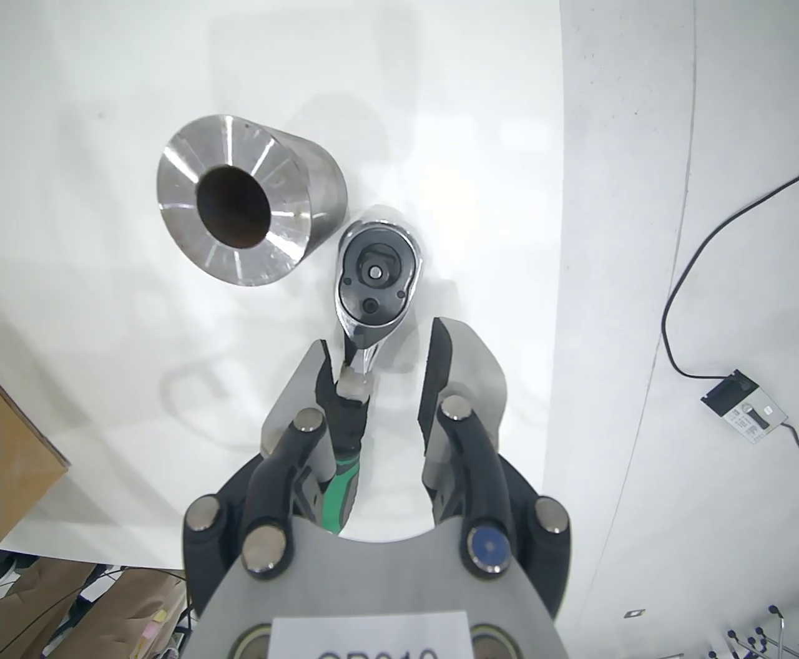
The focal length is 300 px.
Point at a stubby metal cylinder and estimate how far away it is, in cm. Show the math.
Position in the image: (273, 220)
Endpoints: (223, 279), (272, 128)
Size in pixels = √((272 - 223)² + (279 - 128)²) = 159 px
Actual size ≈ 3.9 cm
Distance from the camera = focal length × actual size / size in pixels = 300 × 3.9 / 159 = 7.4 cm
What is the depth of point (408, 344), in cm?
14.9
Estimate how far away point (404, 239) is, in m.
0.10
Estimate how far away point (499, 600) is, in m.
0.05
